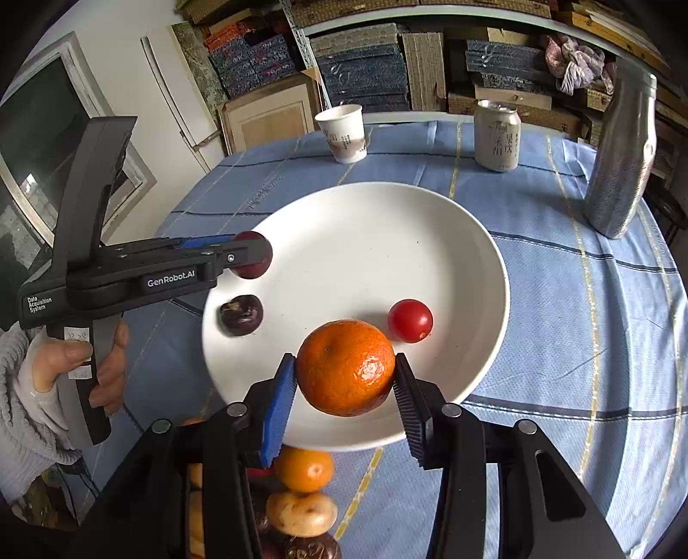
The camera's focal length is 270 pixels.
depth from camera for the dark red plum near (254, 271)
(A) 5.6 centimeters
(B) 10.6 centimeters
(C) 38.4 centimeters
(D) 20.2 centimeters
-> D
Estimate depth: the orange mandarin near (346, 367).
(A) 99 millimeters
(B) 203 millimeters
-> A
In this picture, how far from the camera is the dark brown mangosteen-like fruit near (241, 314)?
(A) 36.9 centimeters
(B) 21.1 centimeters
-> B
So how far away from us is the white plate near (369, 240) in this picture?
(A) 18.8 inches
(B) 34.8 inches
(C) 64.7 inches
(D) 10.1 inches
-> D
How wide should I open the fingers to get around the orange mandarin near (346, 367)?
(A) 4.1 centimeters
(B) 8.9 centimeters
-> A
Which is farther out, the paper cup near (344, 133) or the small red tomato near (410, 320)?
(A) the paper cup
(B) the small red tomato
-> A
